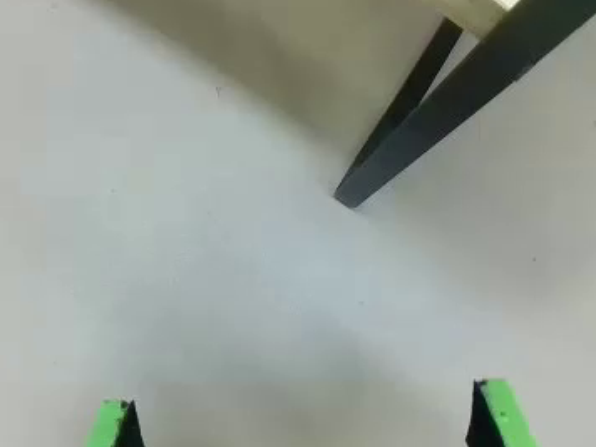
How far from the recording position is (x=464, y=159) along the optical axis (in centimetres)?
26.1

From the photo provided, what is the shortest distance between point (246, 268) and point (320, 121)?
0.070m

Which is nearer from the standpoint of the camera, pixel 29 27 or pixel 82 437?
pixel 82 437

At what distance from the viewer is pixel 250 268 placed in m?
0.244

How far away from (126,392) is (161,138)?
0.106 meters

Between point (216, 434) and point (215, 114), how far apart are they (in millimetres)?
132

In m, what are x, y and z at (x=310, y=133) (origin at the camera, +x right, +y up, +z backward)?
(0.006, 0.038, -0.257)

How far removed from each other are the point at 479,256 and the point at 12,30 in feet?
0.768

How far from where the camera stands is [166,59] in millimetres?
257

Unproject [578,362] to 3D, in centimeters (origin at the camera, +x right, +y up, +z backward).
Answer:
(12.7, -6.1, -25.1)

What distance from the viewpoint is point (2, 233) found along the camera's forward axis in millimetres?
236

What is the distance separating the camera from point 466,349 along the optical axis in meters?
0.247

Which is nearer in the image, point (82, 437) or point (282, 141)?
point (82, 437)

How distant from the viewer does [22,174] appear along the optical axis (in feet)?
0.793

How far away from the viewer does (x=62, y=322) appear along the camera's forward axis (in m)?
0.233

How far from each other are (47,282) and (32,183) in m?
0.043

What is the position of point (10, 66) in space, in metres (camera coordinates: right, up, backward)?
(-0.129, 0.073, -0.250)

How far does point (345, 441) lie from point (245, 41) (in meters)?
0.175

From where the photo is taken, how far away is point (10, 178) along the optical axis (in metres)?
0.241

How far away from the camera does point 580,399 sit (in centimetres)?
24.8
